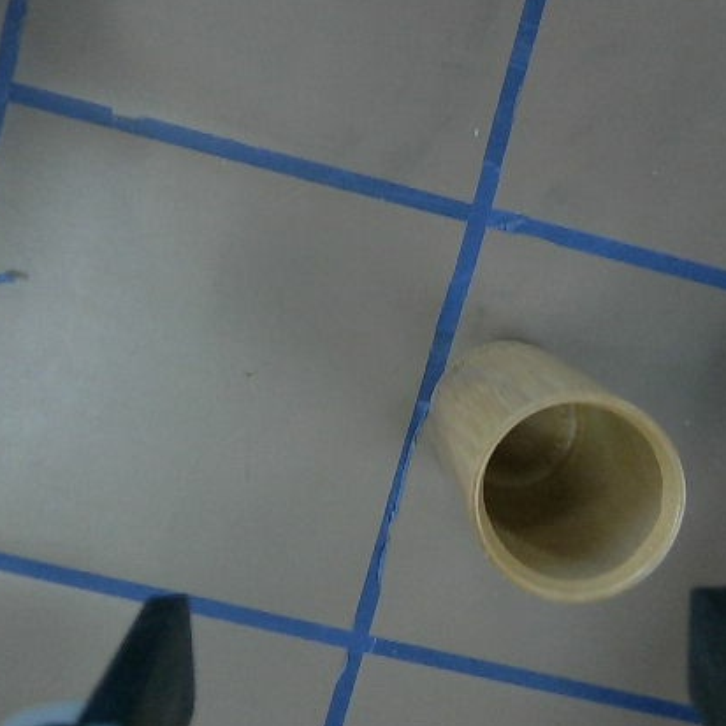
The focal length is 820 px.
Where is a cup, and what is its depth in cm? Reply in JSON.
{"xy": [568, 473], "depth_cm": 40.4}
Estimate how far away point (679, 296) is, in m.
0.425
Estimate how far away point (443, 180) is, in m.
0.412
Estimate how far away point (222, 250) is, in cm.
41.1
